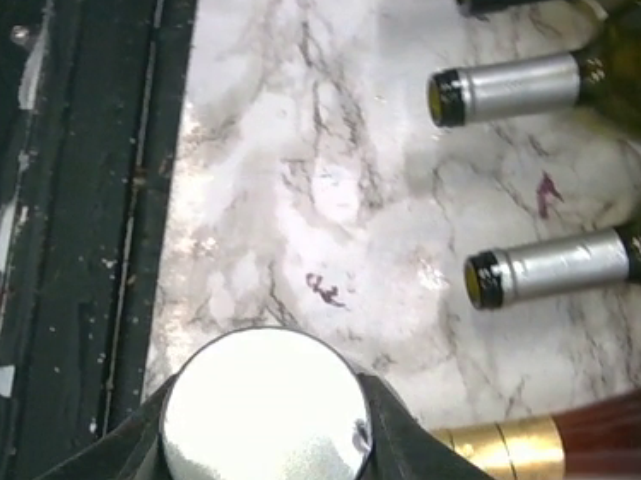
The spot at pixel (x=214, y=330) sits 352 mm from the camera.
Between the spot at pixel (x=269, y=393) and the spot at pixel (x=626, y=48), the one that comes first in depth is the spot at pixel (x=269, y=393).
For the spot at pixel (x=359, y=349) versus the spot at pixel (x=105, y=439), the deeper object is the spot at pixel (x=359, y=349).
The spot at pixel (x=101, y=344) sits 351 mm from the camera.
